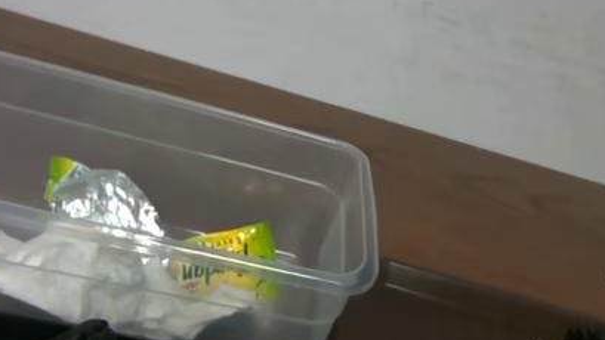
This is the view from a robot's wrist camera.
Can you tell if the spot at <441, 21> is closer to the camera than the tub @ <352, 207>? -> No.
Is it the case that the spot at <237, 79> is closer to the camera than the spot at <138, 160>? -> No.
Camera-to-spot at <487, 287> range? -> 14.9 in.
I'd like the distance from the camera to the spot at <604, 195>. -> 23.0 in.
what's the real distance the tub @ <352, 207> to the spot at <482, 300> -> 6.3 in.
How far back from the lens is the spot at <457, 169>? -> 21.5 in.
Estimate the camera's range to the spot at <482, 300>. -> 14.2 in.
